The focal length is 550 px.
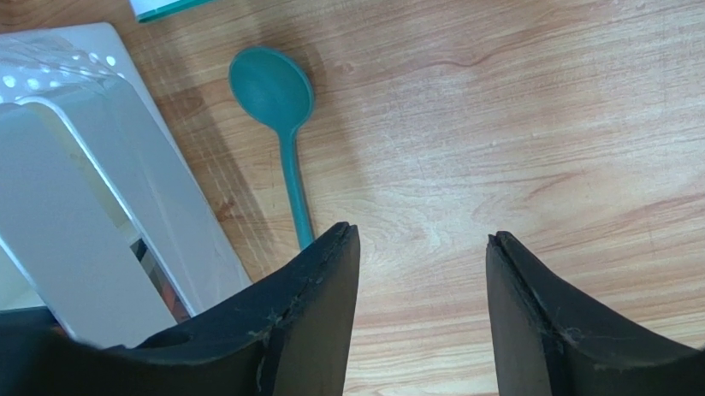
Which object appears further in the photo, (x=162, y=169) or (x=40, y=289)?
(x=162, y=169)

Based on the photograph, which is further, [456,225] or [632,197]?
[456,225]

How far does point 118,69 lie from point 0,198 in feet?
0.434

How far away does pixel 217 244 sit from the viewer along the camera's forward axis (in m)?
0.266

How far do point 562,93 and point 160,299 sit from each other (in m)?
0.185

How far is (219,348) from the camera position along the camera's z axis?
71 mm

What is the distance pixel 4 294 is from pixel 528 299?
0.197m

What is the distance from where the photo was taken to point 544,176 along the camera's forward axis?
0.814ft

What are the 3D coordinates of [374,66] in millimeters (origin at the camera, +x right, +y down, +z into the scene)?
(11, -62, 257)

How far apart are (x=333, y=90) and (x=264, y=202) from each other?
0.077 metres

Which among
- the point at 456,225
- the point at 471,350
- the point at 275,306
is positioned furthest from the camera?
the point at 471,350

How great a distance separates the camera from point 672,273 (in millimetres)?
243

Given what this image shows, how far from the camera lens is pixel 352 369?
0.333 m

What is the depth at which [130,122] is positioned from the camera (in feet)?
0.791

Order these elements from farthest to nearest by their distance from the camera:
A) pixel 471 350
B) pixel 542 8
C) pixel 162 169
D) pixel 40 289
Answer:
pixel 471 350 > pixel 162 169 > pixel 542 8 > pixel 40 289

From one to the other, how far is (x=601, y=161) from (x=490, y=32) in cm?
7.6

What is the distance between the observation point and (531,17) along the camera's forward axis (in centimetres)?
22.4

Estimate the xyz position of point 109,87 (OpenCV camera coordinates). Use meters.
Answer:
(-0.099, -0.046, 0.240)

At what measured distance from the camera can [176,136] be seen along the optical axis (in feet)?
1.027

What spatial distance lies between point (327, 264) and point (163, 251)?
0.450ft

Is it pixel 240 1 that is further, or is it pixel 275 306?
pixel 240 1

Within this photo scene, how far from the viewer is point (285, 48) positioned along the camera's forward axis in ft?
0.886

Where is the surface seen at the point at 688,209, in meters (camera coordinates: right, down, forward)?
(0.150, 0.006, 0.230)
